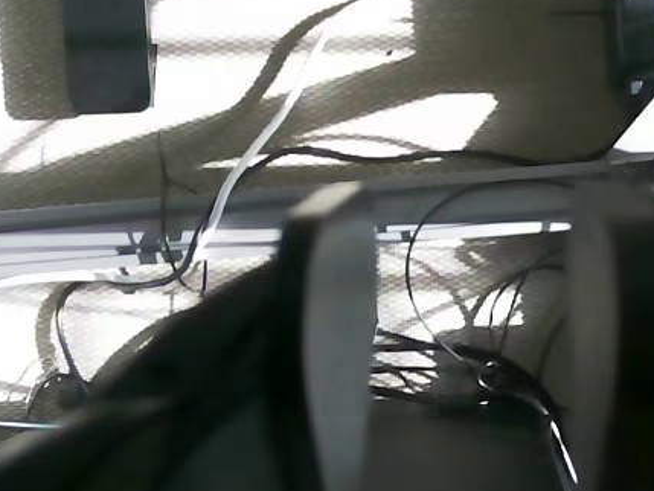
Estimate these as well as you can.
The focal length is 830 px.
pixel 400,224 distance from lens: 80.5 cm
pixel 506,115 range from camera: 81.0 cm
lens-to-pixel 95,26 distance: 90.2 cm
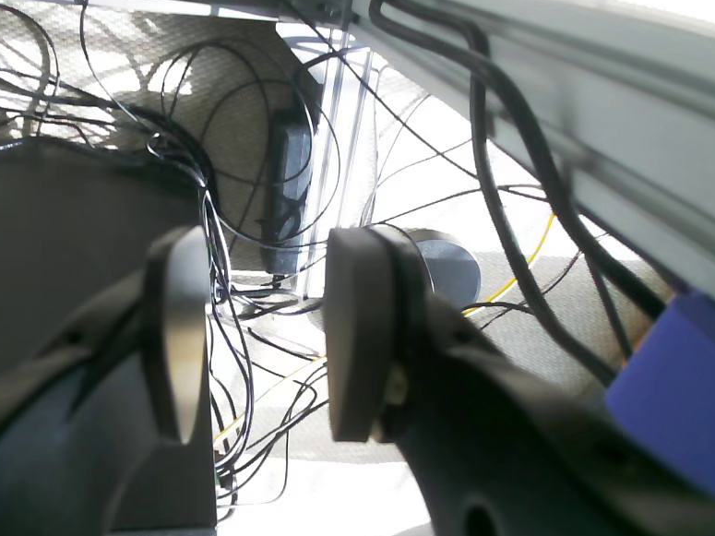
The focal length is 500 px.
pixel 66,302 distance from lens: 34.8 cm
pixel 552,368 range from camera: 95.8 cm
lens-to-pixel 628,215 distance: 18.9 cm
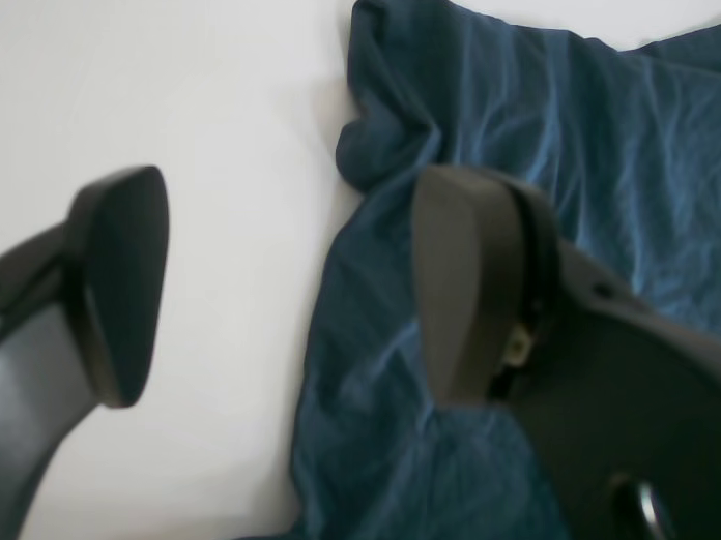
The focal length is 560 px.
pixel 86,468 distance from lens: 21.7 cm
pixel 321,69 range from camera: 27.7 cm
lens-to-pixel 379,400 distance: 28.1 cm
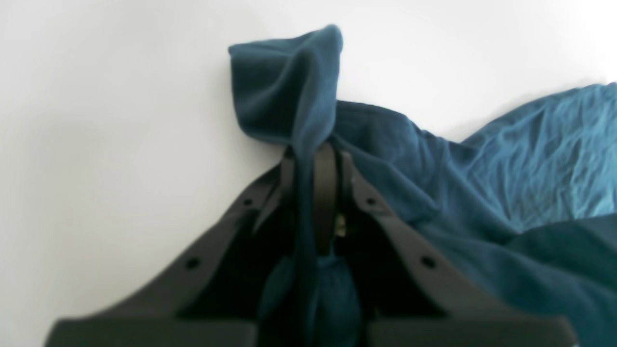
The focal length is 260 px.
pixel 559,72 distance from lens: 23.6 cm
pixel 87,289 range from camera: 9.3 cm
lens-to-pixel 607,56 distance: 28.8 cm
